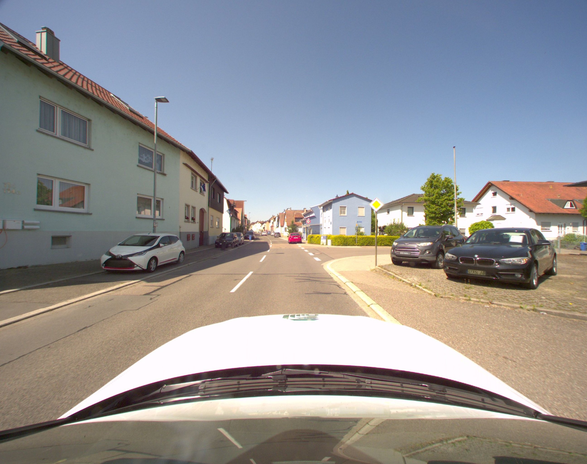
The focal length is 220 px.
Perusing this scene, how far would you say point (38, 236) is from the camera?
8.16 metres

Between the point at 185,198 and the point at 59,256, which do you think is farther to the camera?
the point at 185,198

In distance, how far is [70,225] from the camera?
9.14m

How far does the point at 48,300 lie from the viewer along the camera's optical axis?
4.82 m

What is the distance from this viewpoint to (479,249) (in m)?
5.57

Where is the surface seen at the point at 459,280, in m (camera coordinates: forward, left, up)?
(6.04, -4.44, -1.34)

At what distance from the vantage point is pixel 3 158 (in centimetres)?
728

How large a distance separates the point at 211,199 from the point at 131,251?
17.4 meters

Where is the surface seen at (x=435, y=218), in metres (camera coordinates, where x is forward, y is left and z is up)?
(15.47, -9.73, 0.84)

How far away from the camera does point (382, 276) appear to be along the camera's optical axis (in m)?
7.21

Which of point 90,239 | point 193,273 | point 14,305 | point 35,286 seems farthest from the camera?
point 90,239

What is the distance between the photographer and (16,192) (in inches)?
299

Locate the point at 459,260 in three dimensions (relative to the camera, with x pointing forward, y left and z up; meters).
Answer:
(5.60, -4.13, -0.74)

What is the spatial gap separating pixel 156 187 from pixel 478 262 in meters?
15.9

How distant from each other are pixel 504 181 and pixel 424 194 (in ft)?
109

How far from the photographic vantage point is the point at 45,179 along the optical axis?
28.8 feet

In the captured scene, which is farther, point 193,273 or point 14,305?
point 193,273

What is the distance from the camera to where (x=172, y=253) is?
385 inches

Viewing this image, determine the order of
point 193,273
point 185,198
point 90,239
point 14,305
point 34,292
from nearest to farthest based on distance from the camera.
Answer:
point 14,305 → point 34,292 → point 193,273 → point 90,239 → point 185,198

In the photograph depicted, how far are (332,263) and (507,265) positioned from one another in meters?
6.53

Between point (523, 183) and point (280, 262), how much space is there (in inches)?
1808

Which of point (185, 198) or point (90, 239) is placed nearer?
point (90, 239)

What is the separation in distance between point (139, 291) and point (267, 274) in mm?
3918
